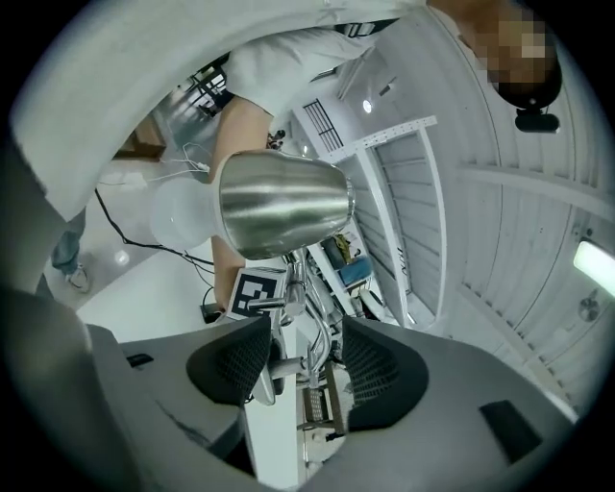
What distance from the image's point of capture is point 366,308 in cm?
111.7

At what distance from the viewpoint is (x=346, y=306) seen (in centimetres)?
96.5

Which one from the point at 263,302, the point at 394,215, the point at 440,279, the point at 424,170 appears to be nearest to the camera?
the point at 263,302

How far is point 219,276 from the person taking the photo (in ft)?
0.612

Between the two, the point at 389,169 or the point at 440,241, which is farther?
the point at 389,169

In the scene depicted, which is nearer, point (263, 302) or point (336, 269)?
point (263, 302)

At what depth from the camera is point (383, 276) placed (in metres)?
1.251

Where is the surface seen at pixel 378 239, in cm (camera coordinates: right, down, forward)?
(52.9, -4.5, 102.3)

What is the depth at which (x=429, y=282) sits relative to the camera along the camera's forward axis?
1202 mm

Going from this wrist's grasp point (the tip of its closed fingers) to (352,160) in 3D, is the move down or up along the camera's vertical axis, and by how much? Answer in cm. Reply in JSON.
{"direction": "up", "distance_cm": 50.5}

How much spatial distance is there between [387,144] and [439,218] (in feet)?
2.148

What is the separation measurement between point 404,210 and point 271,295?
4.618ft

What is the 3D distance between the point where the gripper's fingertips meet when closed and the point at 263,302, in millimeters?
63

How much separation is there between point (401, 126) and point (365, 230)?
0.834 meters

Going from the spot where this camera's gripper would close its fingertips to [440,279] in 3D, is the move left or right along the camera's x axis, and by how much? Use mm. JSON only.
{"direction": "right", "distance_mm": 1172}

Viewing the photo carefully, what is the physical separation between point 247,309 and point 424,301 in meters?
2.065

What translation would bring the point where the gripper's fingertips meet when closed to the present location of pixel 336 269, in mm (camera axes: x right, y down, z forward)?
(255, 150, 1103)

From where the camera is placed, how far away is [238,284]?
16.8 cm

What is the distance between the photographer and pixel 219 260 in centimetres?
18.6

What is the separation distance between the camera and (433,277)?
3.564 feet

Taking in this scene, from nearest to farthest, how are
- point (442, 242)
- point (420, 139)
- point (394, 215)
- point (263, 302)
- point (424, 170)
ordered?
point (263, 302)
point (420, 139)
point (424, 170)
point (442, 242)
point (394, 215)

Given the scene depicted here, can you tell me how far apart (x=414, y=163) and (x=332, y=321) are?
1.443m

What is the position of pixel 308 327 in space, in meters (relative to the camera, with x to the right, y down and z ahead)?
(0.011, 0.695, 1.138)

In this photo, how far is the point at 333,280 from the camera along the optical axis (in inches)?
34.51

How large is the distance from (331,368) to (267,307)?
4.414 feet

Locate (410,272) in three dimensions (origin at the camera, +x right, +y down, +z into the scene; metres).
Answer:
(1.274, 0.330, 1.554)

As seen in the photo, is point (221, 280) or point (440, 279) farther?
point (440, 279)
